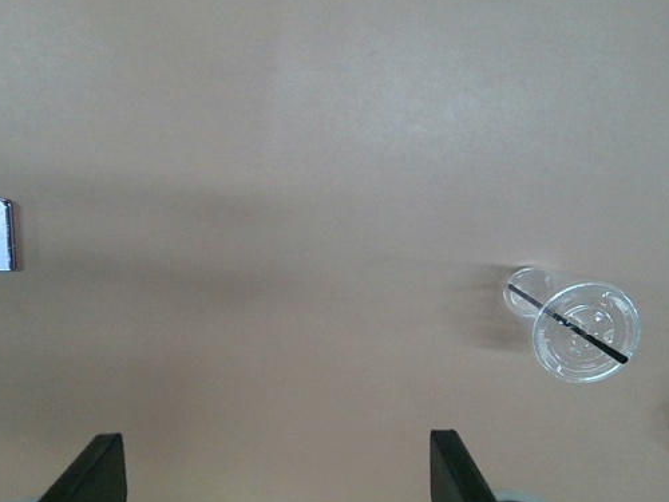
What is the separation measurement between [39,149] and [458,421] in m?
0.598

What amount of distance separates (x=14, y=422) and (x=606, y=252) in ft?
2.504

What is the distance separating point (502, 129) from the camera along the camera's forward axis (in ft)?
1.904

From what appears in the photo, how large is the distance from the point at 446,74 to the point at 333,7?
141 millimetres

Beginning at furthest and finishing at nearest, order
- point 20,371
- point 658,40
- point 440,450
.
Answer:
point 20,371
point 658,40
point 440,450

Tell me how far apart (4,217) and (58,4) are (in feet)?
0.806

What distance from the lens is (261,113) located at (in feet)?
1.882

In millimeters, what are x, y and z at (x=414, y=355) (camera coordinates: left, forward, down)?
(-96, 634, 127)

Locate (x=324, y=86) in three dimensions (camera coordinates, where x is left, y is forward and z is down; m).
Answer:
(0.011, 0.569, -0.181)

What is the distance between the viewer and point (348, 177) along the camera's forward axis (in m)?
0.589

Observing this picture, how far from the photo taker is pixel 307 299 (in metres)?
0.618

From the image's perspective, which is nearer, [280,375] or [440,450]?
[440,450]

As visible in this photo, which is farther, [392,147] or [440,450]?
[392,147]

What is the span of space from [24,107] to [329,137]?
13.70 inches

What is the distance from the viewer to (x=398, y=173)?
0.589m

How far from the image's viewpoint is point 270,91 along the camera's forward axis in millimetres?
569

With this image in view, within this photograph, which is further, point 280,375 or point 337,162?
point 280,375

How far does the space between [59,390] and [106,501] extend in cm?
59.3

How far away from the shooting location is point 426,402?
2.121ft

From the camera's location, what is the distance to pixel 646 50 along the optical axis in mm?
565

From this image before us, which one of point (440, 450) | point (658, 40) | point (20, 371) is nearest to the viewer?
point (440, 450)

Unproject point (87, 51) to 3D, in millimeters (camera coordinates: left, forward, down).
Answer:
(273, 557, -221)

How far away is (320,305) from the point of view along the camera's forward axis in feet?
2.034
